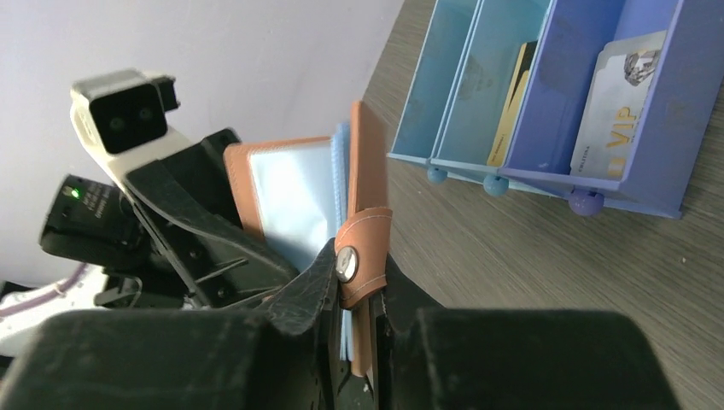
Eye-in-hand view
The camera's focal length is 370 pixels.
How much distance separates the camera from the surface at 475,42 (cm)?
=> ~30.0 centimeters.
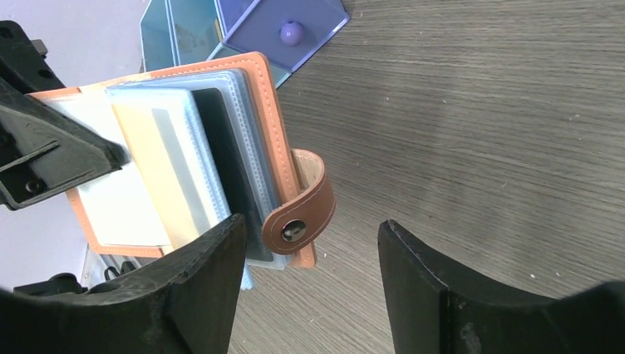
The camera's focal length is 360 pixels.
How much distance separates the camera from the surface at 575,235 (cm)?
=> ~17.6 centimeters.
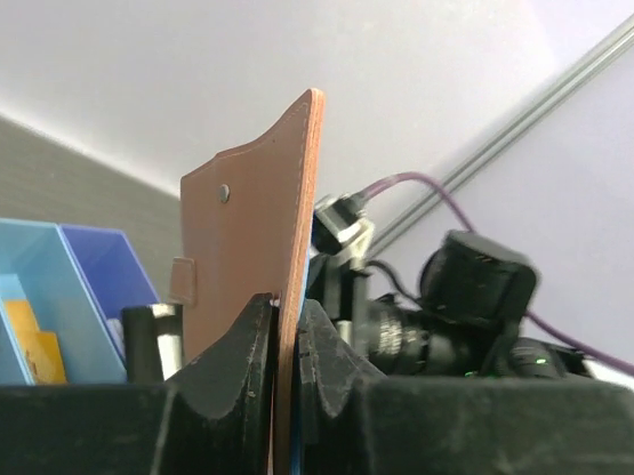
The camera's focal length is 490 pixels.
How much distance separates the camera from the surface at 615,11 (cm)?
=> ~88.1 centimeters.
